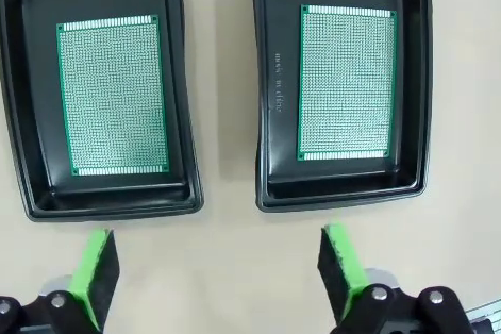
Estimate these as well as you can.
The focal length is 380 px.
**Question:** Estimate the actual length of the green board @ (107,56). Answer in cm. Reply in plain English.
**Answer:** At full length, the green board @ (107,56) measures close to 11.9 centimetres.

